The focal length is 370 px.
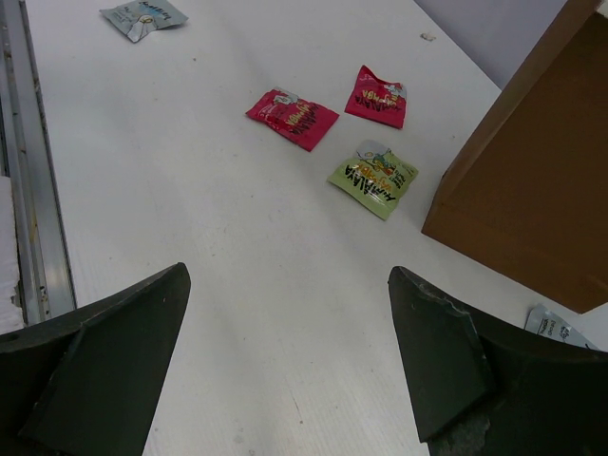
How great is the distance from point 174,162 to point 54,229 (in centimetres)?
14.7

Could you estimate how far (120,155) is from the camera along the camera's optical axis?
17.51 inches

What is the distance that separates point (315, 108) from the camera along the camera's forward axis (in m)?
0.53

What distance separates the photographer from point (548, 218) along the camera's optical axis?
354mm

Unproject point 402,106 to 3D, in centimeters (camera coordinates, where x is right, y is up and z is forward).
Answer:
(15.0, 19.4, 56.7)

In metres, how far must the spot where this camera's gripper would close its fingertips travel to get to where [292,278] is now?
0.25

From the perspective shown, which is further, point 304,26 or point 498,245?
point 304,26

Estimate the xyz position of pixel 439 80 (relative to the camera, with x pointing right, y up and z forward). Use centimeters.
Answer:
(23.3, 26.4, 63.6)

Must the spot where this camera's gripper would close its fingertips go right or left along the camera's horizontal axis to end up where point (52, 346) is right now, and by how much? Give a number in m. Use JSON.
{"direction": "left", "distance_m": 0.042}

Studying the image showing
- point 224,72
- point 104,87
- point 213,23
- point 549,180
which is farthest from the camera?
point 213,23

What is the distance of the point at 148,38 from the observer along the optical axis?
22.36 inches

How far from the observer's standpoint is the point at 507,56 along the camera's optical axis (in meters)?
0.64

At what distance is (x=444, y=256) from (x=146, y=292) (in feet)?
1.30

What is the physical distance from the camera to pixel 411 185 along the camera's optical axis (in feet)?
1.63

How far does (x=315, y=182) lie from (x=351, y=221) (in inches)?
2.74

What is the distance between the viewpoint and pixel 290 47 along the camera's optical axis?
615mm

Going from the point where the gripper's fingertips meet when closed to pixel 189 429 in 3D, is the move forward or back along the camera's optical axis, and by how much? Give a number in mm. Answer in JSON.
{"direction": "forward", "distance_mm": 160}

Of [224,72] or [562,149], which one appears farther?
[224,72]

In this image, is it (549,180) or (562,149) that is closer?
(562,149)

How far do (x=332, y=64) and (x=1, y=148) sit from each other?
473mm

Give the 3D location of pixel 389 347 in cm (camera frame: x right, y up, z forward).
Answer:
(8.6, -11.5, 37.6)

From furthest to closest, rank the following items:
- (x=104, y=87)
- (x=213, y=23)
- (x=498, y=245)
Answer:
(x=213, y=23), (x=104, y=87), (x=498, y=245)

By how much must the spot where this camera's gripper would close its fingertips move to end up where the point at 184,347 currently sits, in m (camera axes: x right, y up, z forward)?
(-0.104, -0.089, 0.194)

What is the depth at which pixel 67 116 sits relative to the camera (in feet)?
1.52

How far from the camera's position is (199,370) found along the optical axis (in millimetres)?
335

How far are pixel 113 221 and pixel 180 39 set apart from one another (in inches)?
13.56

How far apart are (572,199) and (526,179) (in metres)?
0.04
